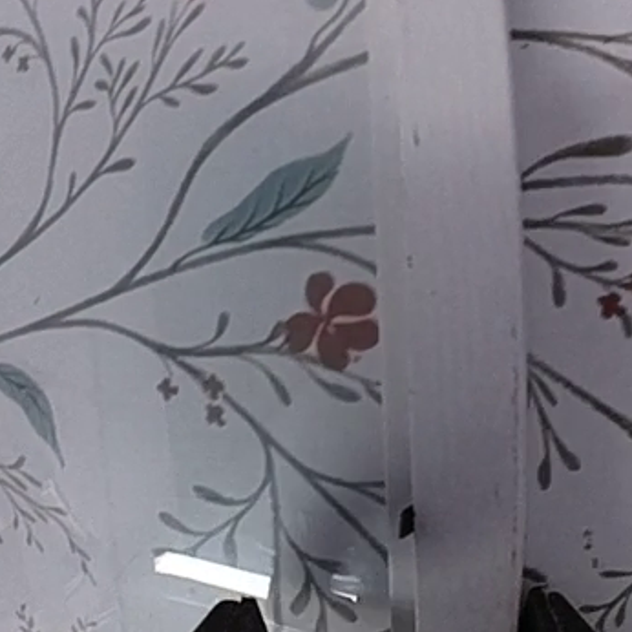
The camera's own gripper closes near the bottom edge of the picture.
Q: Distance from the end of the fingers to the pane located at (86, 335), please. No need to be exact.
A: 8 centimeters
